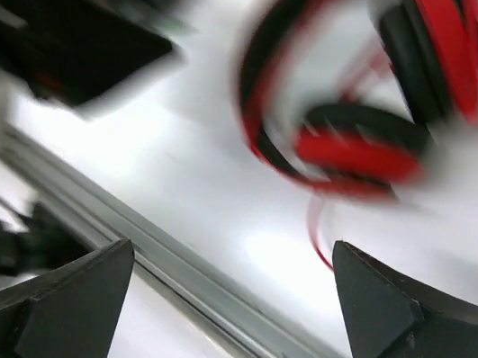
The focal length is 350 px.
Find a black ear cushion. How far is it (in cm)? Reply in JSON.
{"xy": [395, 31], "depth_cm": 20.7}
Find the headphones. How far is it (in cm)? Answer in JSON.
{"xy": [437, 36], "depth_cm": 19.7}
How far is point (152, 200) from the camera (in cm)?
42.2
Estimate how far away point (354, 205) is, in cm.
28.8
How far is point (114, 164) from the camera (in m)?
0.460
